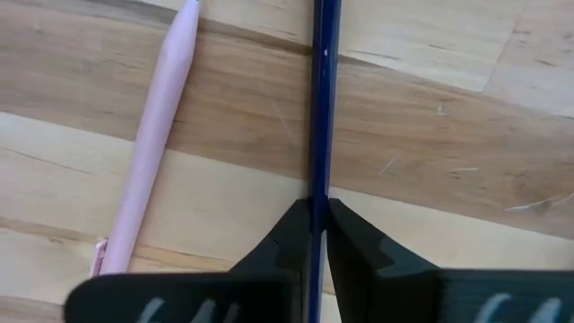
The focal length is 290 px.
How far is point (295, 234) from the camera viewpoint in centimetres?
7.5

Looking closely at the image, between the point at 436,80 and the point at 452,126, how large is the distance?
1.8cm

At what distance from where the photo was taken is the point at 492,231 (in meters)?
0.123

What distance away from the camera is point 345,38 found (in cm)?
9.0

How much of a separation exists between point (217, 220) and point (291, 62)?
68 millimetres

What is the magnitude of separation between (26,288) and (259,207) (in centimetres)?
11.6

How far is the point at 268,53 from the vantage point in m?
0.091

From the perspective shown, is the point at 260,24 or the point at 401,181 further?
the point at 401,181

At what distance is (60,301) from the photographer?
0.442 feet

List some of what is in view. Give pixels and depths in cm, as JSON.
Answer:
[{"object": "pale pink stick", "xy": [158, 135], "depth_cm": 9.9}, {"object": "thin dark blue pencil", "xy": [321, 108], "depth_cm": 9.4}]

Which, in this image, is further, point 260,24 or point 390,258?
point 260,24

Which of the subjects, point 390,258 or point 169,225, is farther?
point 169,225

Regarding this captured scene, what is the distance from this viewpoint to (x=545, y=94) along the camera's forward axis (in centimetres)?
9.9

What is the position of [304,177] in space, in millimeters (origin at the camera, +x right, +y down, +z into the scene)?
(4, 6, 109)

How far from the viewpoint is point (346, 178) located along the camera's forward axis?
0.110 metres

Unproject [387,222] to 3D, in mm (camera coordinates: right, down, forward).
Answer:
(39, 24, 118)

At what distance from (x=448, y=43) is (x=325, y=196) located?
0.211 ft

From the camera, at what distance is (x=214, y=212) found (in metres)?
0.116
